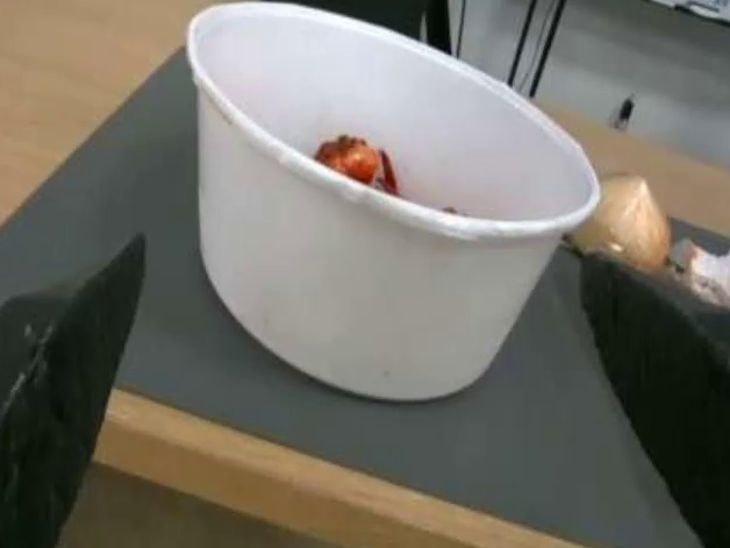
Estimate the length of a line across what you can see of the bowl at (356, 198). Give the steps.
Actual size ≈ 18.6 cm
Edge pixels: (194, 91), (524, 309)
Size in the image = √((524 − 194)² + (309 − 91)²) = 396 px
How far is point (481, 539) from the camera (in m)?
0.26
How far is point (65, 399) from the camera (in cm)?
9.5
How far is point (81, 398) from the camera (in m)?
0.10
